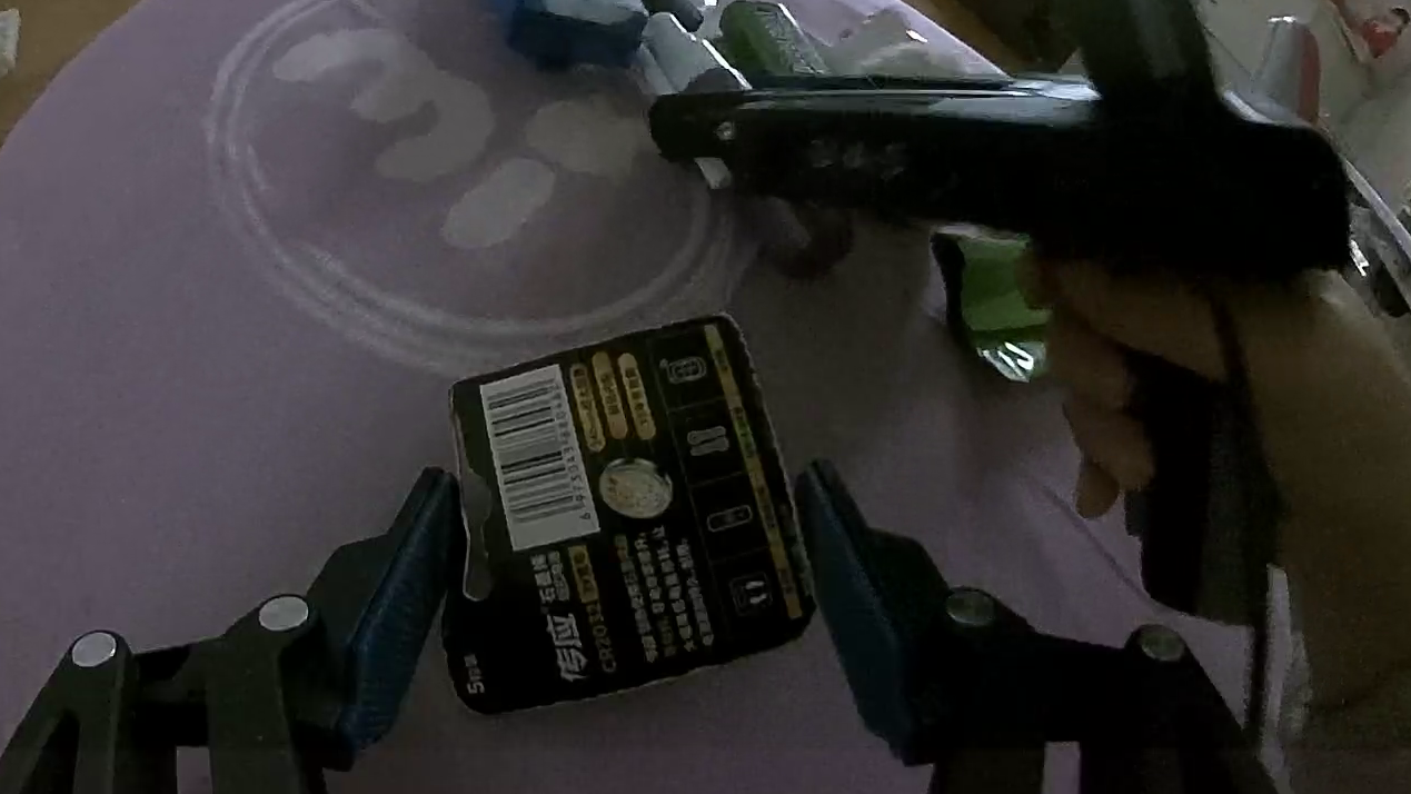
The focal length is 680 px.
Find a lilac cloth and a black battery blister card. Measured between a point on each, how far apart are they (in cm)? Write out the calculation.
Lilac cloth: pixel (208, 306), depth: about 11.9 cm
Black battery blister card: pixel (628, 547), depth: about 10.7 cm
Difference in the image plane: about 9.4 cm
Depth difference = 11.9 - 10.7 = 1.2 cm
Total distance = sqrt(difference in the image plane^2 + depth difference^2) = sqrt(9.4^2 + 1.2^2) = 9.5 cm
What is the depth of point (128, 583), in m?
0.085
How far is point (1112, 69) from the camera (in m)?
0.077
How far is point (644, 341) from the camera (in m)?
0.122
